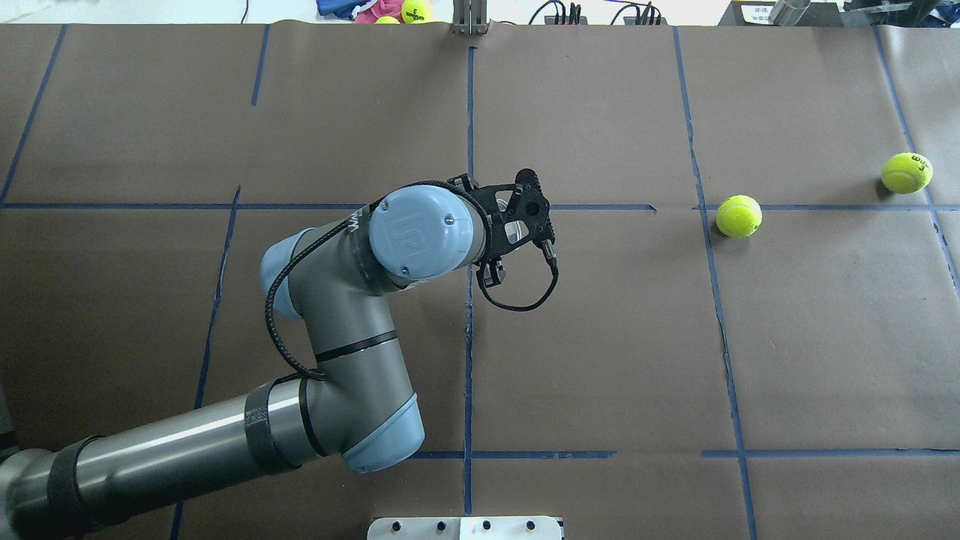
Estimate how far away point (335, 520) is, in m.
0.72
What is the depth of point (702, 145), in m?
0.94
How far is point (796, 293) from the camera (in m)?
0.85
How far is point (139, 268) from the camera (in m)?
0.85
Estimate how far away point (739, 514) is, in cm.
73.1
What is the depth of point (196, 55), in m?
1.01
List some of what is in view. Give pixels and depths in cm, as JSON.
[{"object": "aluminium frame post", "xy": [469, 16], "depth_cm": 99.1}, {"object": "pink and blue cloth pile", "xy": [357, 11], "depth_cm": 115.7}]
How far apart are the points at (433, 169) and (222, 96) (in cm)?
42.6
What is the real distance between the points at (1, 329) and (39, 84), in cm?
47.6
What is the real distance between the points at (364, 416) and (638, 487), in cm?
47.3
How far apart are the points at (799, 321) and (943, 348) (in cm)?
22.6
